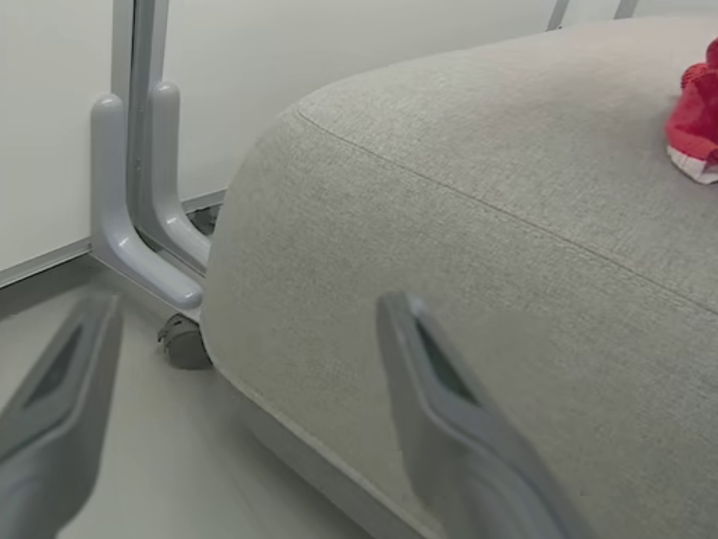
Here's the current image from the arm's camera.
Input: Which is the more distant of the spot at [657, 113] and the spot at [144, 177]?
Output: The spot at [144, 177].
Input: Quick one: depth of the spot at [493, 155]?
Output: 0.419 m.
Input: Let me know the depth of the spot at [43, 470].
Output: 0.074 m.
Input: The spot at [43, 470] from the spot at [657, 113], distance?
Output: 0.494 m.
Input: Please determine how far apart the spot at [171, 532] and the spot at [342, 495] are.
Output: 0.150 m.
